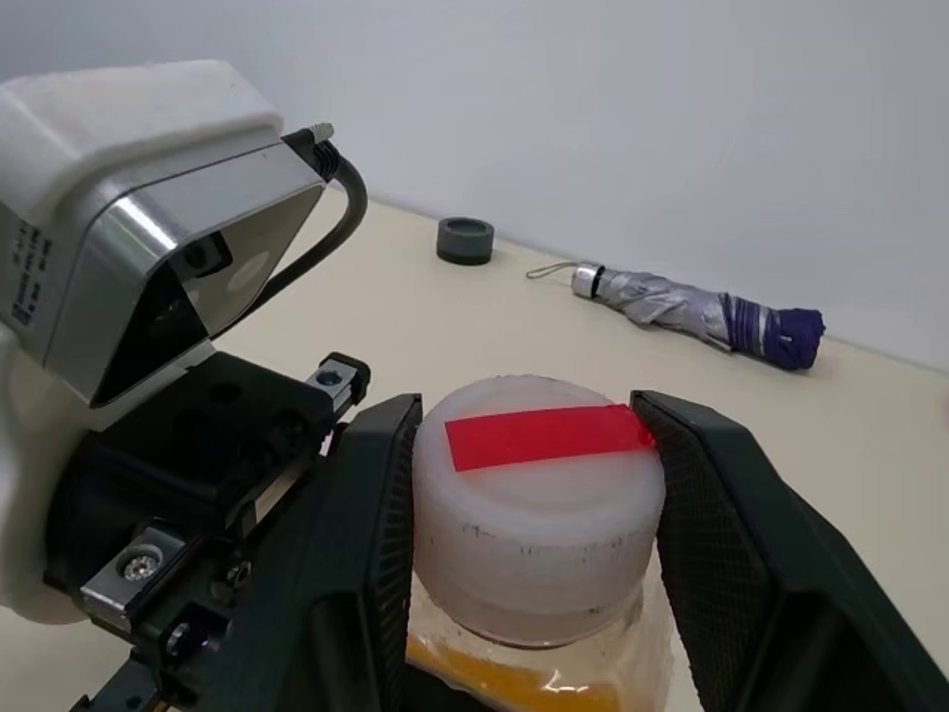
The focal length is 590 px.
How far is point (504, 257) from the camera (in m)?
0.676
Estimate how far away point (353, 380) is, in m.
0.146
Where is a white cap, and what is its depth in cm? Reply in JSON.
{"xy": [531, 549], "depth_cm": 7.6}
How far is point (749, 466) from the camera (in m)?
0.072
